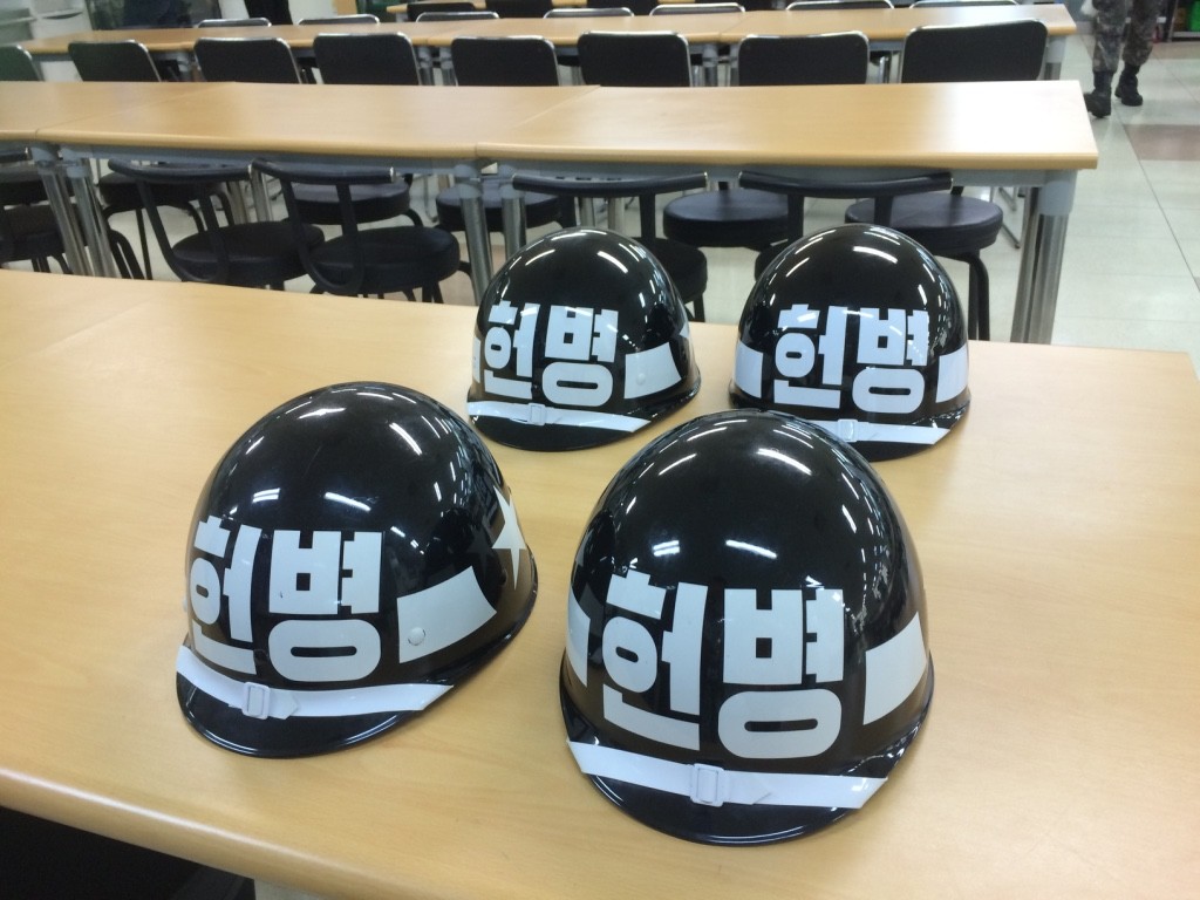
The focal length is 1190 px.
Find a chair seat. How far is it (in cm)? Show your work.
Pixel: (940, 220)
Opposite edges: (846, 210), (1000, 229)
Apparent size = sqrt((1000 - 846)^2 + (229 - 210)^2) = 155 px
True size: about 37.1 cm
Depth = focal length * true size / apparent size = 1190 * 37.1 / 155 = 284.8 cm
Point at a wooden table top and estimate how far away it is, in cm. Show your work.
Pixel: (816, 125)
Opposite edges: (481, 149), (1085, 125)
Apparent size = sqrt((1085 - 481)^2 + (149 - 125)^2) = 604 px
True size: about 137.6 cm
Depth = focal length * true size / apparent size = 1190 * 137.6 / 604 = 271.1 cm
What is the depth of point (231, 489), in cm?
126.3
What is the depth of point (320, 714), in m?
1.256
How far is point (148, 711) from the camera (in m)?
1.289
